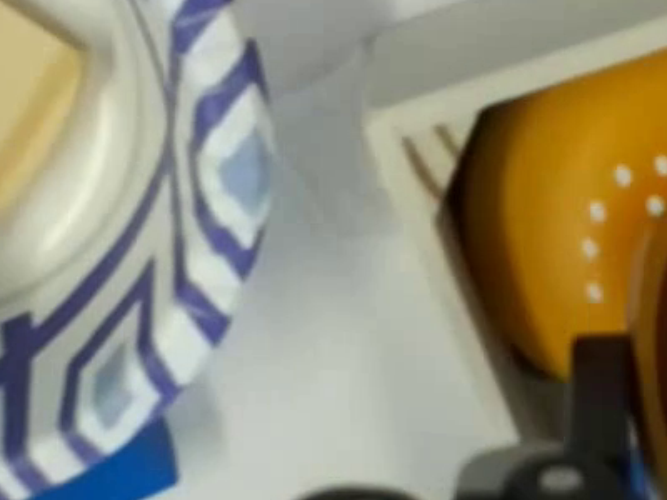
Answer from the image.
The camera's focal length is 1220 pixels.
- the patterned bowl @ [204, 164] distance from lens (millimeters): 221
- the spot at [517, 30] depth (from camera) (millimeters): 203
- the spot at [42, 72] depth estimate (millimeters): 243
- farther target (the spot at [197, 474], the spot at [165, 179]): spot at [197, 474]
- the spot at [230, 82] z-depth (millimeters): 215
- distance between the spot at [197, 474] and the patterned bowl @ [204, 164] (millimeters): 88
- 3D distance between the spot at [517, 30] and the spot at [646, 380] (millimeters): 74
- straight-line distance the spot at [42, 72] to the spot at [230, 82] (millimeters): 45
